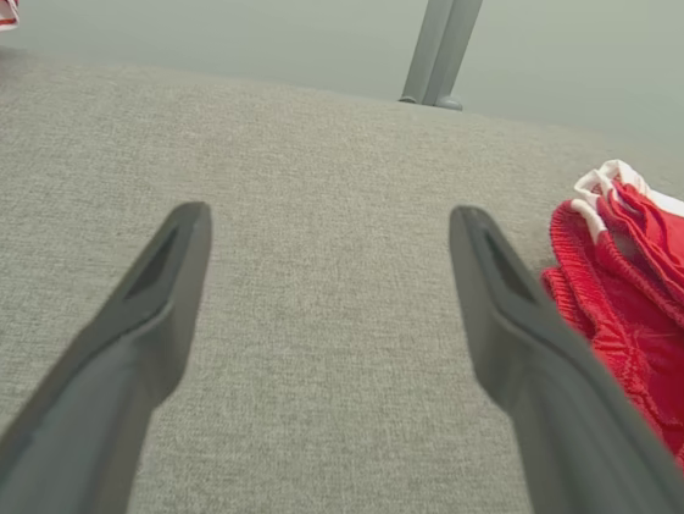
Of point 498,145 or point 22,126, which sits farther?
point 498,145

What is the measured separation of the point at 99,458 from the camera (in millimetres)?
65

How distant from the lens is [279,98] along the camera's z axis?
41.7cm

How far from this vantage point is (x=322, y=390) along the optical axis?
226 mm

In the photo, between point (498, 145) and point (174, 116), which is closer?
point (174, 116)

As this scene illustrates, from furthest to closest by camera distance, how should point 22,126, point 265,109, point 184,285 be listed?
point 265,109
point 22,126
point 184,285

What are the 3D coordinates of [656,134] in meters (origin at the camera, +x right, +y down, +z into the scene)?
(0.464, -0.181, 0.882)

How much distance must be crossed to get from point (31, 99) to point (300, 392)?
0.25m

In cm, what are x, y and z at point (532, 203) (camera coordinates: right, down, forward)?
(11.3, -3.3, 35.9)

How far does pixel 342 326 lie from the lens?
0.25 meters

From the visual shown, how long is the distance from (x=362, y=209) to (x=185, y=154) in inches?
4.03

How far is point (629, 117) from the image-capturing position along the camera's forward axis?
2.823ft

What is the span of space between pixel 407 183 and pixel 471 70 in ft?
1.67

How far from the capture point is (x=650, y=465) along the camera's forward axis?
65 millimetres

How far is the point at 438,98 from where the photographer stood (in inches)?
31.98

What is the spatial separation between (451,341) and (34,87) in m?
0.29

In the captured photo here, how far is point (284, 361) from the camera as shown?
232 mm

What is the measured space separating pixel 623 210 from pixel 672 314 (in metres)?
0.05

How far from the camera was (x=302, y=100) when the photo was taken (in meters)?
0.42

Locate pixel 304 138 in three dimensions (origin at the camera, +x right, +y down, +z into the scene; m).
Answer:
(-0.023, -0.074, 0.365)

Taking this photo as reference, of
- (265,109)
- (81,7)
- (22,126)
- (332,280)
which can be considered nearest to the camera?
(332,280)

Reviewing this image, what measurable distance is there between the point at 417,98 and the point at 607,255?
0.59 m

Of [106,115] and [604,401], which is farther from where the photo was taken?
[106,115]
